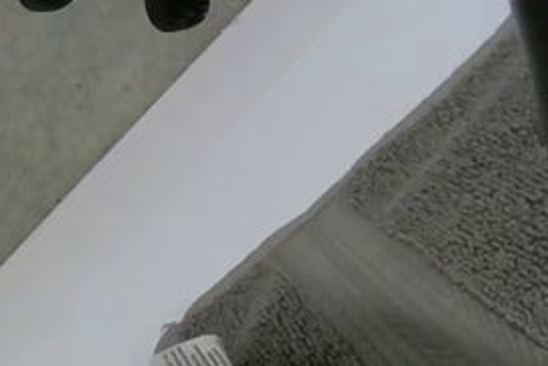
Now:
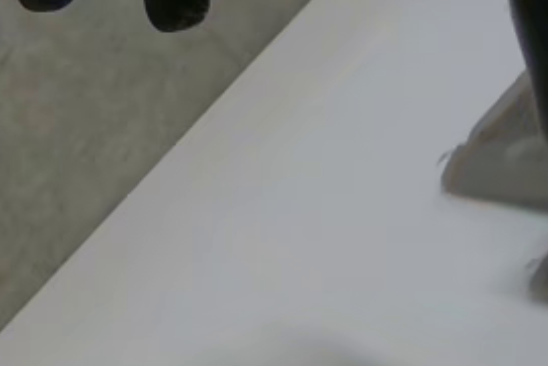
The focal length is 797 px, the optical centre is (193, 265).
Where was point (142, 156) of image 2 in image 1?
[140, 92]
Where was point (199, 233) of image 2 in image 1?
[204, 172]
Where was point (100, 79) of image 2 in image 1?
[96, 8]
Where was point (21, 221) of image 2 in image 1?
[11, 159]
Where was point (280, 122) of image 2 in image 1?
[290, 54]
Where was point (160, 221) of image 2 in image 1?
[161, 160]
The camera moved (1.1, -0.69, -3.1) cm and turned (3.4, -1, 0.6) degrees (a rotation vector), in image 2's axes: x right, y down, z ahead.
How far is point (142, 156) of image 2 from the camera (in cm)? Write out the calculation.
In image 1: (140, 92)
Lens distortion: small
Corrected for the turn = (140, 92) rotated by (-3.4, 1, -0.6) degrees = (153, 142)
Disparity in y = 142 - 156 = -14 px
Pixels from centre = 142 - 265 = -123 px
Depth = (focal length · move down - pixels from centre · move ahead) / disparity = (797 · (-0.69) - (-123) · (-3.1)) / (-14) = (-549.93 - 381.3) / (-14) = -931.23 / (-14) = 66.5 cm
